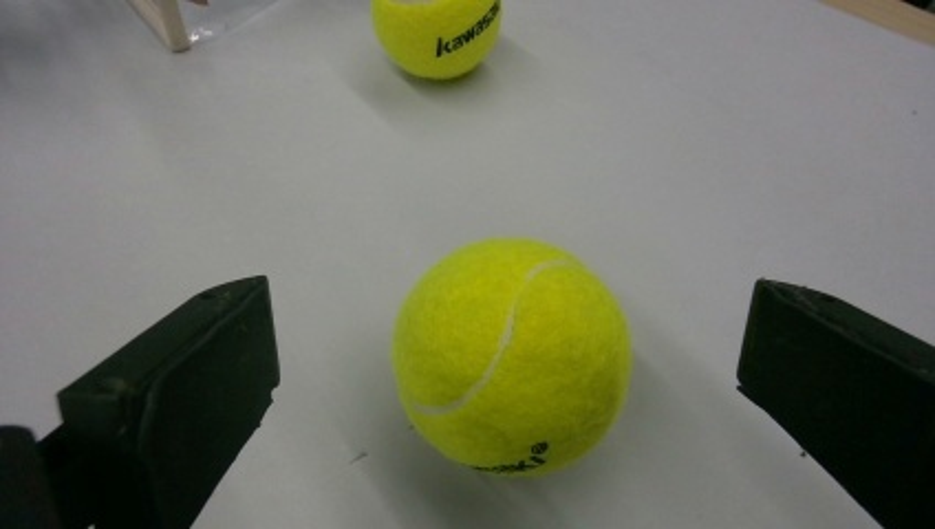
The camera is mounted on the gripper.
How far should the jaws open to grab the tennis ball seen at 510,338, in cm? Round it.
6 centimetres

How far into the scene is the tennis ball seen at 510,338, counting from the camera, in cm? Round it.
About 11 centimetres.

